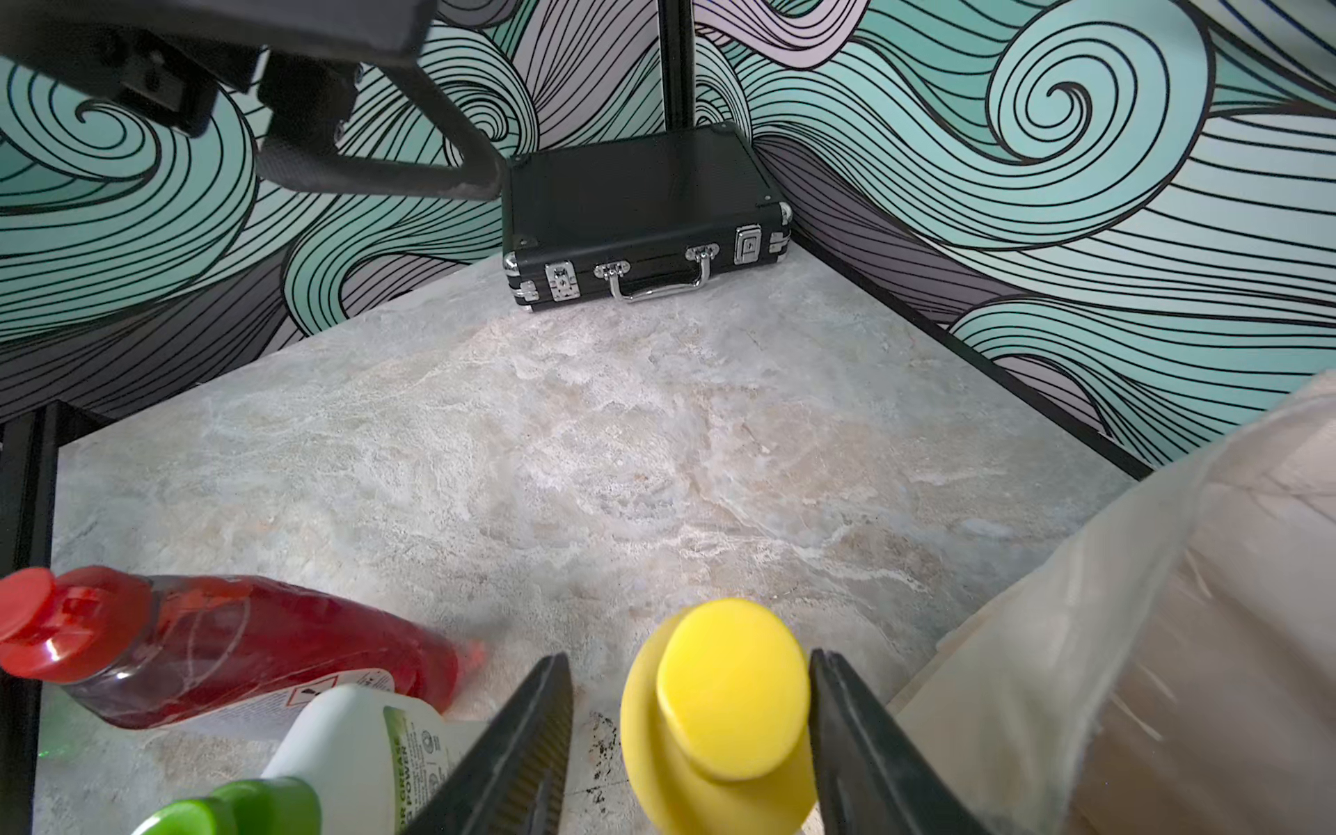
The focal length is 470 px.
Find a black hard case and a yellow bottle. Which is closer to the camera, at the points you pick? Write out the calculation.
Black hard case: pixel (642, 198), depth ≈ 50.8 cm
Yellow bottle: pixel (717, 697), depth ≈ 7.8 cm
Depths: 7.8 < 50.8
Answer: yellow bottle
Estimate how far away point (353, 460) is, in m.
0.406
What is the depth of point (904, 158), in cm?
45.4
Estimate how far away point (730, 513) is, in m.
0.367
